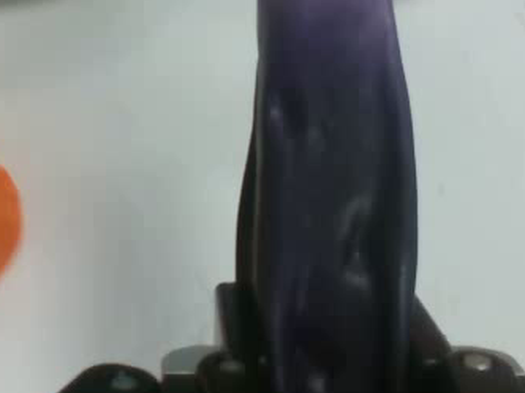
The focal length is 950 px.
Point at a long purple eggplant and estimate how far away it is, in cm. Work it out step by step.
Location: (326, 239)
Edges: (253, 129), (412, 135)
Apparent size = sqrt((412 - 253)^2 + (135 - 129)^2) = 159 px
Real size ≈ 2.5 cm
Depth = focal length * real size / apparent size = 950 * 2.5 / 159 = 14.9 cm
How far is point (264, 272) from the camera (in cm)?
15.3
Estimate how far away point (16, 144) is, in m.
0.333
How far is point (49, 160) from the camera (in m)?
0.332
